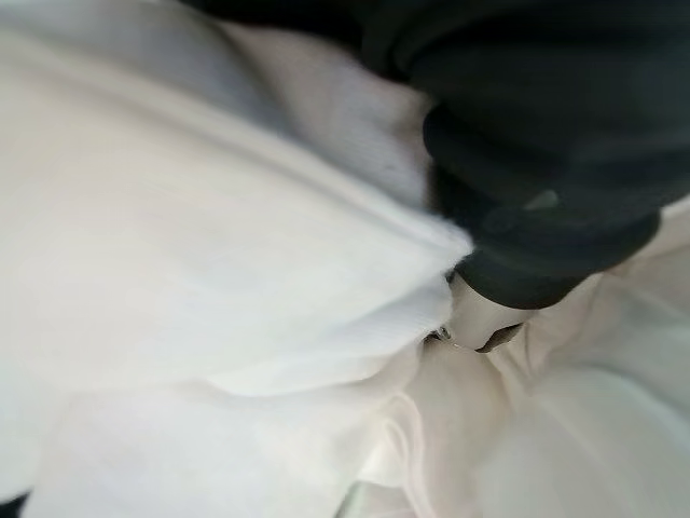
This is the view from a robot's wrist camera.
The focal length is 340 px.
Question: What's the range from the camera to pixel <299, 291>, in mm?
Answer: 78 mm

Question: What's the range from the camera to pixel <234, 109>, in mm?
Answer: 63 mm

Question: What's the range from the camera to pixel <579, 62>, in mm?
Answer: 47 mm

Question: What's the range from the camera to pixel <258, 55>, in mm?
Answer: 66 mm

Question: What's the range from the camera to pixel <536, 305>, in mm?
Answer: 108 mm

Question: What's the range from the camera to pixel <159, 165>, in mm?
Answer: 64 mm

